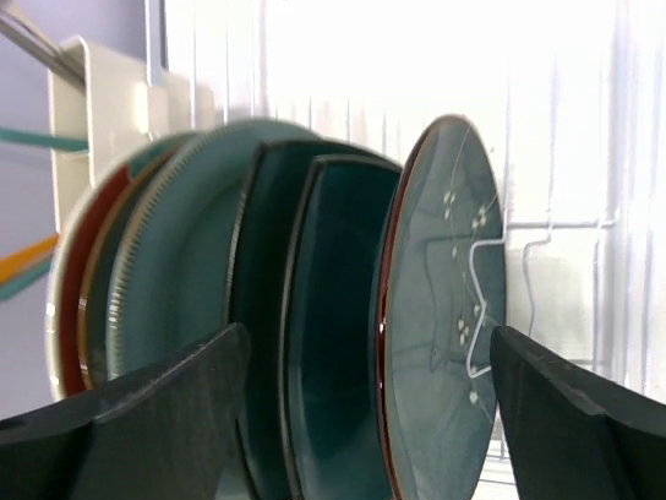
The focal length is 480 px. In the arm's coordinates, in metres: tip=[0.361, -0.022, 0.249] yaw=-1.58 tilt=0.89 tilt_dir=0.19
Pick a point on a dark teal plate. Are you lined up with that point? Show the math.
Dark teal plate: pixel (338, 481)
Spot straight below the gripper: (381, 328)
Error right in the image: about -0.030 m
Error up in the image: about -0.072 m
Image right, in the arm's axes = (cos(yaw), sin(yaw)) = (cos(-1.58), sin(-1.58)) = (-0.009, -1.000)
Image up, in the arm's axes = (-sin(yaw), cos(yaw)) = (1.000, -0.009)
Move = error right * image right + error up * image up = -0.030 * (-0.009, -1.000) + (-0.072) * (1.000, -0.009) = (-0.072, 0.031) m
New position = tip + move = (0.361, -0.022) + (-0.072, 0.031) = (0.289, 0.009) m
Length of the move = sqrt((-0.072)^2 + 0.031^2) = 0.078 m
Lined up (within 0.02 m)? 0.078 >= 0.02, so no
